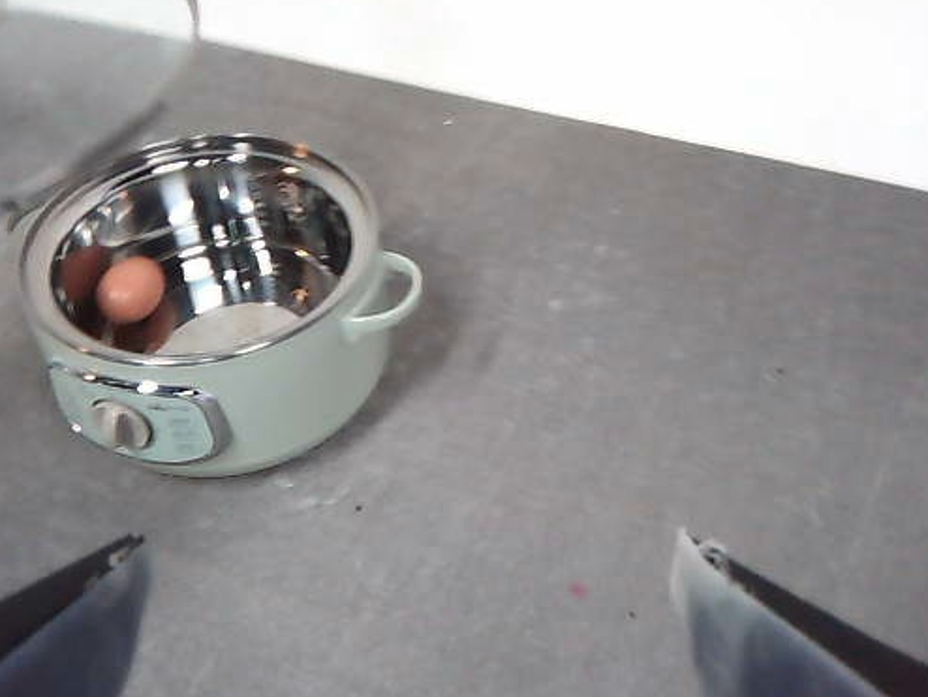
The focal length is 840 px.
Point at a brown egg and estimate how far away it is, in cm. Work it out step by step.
Position in the image: (132, 284)
Endpoints: (130, 258), (130, 324)
Apparent size = 324 - 258 = 66 px
Actual size: about 4.7 cm
Distance = focal length * actual size / apparent size = 840 * 4.7 / 66 = 59.8 cm
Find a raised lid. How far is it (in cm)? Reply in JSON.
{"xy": [0, 98], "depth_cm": 91.0}
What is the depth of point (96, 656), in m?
0.109
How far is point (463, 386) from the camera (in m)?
0.652
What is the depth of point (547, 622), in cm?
52.9
